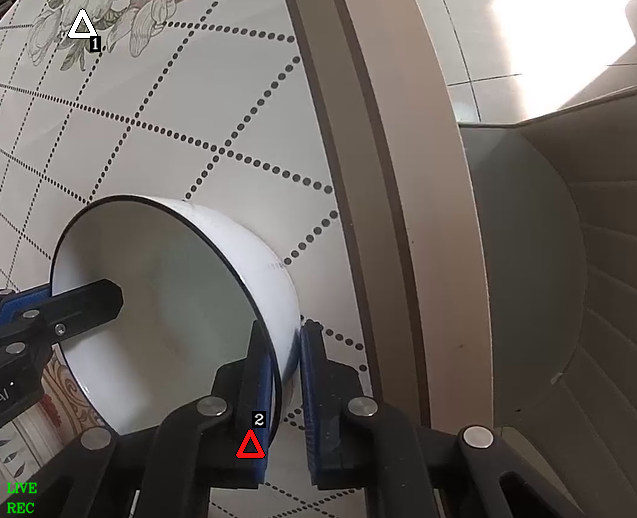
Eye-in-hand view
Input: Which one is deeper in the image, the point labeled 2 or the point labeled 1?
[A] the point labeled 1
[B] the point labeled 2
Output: A
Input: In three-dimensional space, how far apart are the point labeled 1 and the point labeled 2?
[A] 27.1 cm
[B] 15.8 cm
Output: A
